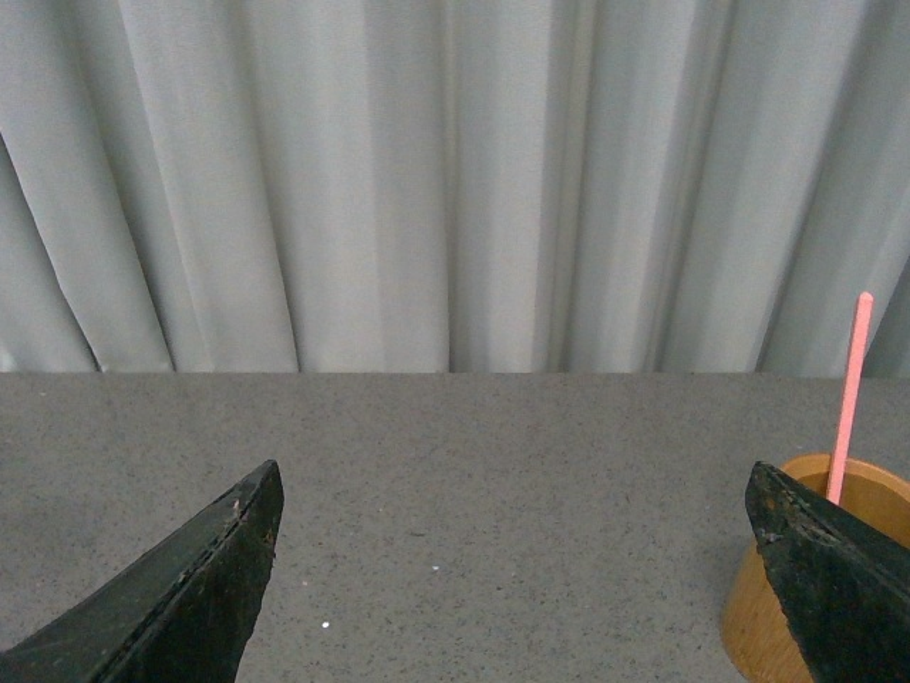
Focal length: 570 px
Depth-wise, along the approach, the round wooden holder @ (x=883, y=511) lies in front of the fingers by 16 centimetres.
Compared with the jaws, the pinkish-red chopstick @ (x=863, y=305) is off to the right.
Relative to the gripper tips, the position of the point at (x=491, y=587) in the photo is lower.
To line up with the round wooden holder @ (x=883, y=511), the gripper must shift right.
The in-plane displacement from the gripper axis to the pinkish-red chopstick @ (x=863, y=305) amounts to 22 centimetres to the right and 7 centimetres down.
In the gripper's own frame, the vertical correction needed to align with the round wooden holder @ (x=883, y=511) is 17 centimetres down.
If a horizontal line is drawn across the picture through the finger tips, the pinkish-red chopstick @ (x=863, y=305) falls above it.
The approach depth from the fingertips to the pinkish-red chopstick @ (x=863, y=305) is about 21 centimetres.
